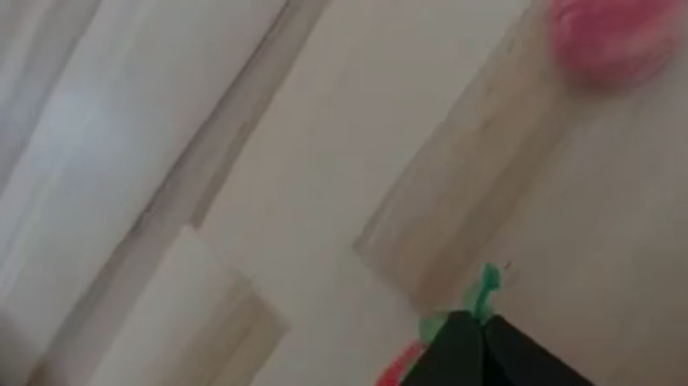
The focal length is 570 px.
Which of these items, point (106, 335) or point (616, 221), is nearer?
point (616, 221)

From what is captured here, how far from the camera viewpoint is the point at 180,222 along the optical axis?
0.18 m

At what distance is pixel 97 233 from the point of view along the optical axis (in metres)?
0.20

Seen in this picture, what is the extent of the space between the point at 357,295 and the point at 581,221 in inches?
2.40

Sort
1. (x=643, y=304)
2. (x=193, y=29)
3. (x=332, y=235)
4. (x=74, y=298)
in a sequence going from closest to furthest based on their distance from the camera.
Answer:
(x=643, y=304) < (x=332, y=235) < (x=193, y=29) < (x=74, y=298)

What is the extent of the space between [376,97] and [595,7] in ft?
0.19

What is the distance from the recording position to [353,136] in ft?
0.51

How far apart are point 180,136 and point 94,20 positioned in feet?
0.17

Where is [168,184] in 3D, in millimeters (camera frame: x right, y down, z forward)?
(-52, -2, 182)

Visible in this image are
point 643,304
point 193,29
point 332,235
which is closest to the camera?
point 643,304

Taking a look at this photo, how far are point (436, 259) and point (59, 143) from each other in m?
0.13

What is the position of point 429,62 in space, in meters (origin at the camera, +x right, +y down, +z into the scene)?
(0.022, -0.032, 0.145)

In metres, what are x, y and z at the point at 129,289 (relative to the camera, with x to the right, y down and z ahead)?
(-0.067, 0.031, 0.189)

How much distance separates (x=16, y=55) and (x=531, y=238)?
0.18m

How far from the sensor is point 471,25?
140 mm

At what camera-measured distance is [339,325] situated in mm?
154

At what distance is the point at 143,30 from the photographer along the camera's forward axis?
187 millimetres

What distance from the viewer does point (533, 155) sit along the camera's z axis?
13.2 cm

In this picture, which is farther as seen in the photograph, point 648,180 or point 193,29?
point 193,29

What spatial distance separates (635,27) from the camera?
0.12m

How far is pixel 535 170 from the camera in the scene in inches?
5.18

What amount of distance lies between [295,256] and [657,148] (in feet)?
0.32

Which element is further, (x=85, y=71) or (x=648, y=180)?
(x=85, y=71)
